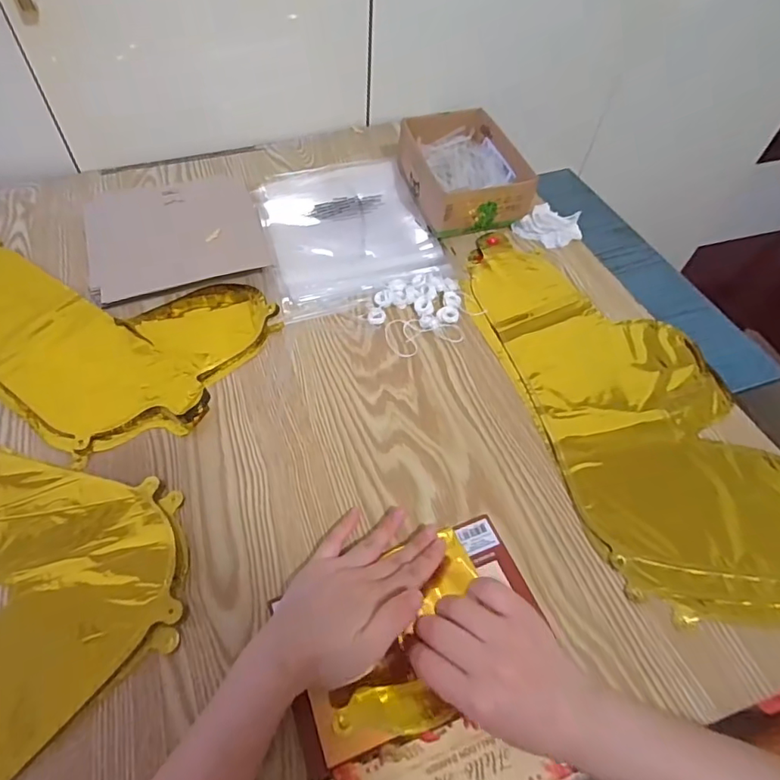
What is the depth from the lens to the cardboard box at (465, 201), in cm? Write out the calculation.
Opposite edges: (399, 172), (535, 173)
Real size across the line of sight ≈ 18.2 cm
Size in pixels = sqrt((535 - 399)^2 + (173 - 172)^2) = 136 px
Focal length ≈ 510 px
Depth = focal length * real size / size in pixels = 510 * 18.2 / 136 = 68.2 cm
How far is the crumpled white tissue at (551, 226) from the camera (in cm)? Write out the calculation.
Opposite edges: (516, 222), (580, 241)
Real size across the line of sight ≈ 8.5 cm
Size in pixels = sqrt((580 - 516)^2 + (241 - 222)^2) = 67 px
Depth = focal length * real size / size in pixels = 510 * 8.5 / 67 = 64.7 cm
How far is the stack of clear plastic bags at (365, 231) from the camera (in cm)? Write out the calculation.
Opposite edges: (279, 288), (443, 248)
Real size across the line of sight ≈ 21.8 cm
Size in pixels = sqrt((443 - 279)^2 + (288 - 248)^2) = 169 px
Depth = focal length * real size / size in pixels = 510 * 21.8 / 169 = 65.8 cm
